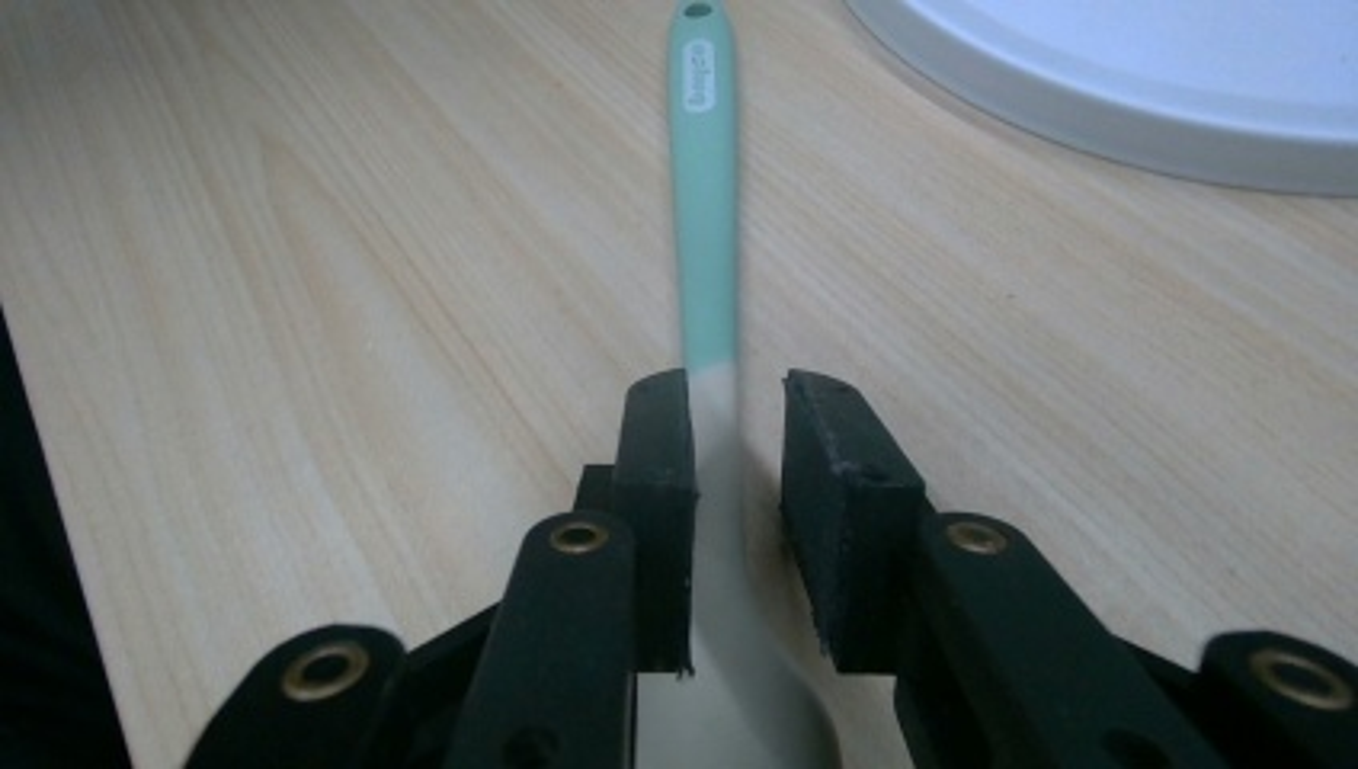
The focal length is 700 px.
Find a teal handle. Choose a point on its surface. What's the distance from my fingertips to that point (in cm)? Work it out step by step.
Where the fingertips would meet: at (732, 424), depth ~ 11.2 cm
Teal handle: at (706, 158), depth ~ 14.8 cm
Ahead = object depth - fingertip depth = 14.8 - 11.2 = 3.6 cm
Right of the fingertips ~ -0.3 cm
Down from the fingertips ~ -5.4 cm
Total distance = sqrt(ahead**2 + right**2 + down**2) = sqrt(3.6**2 + (-0.3)**2 + (-5.4)**2) = 6.5 cm
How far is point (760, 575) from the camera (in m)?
0.092
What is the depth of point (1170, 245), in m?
0.130
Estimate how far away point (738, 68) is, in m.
0.166
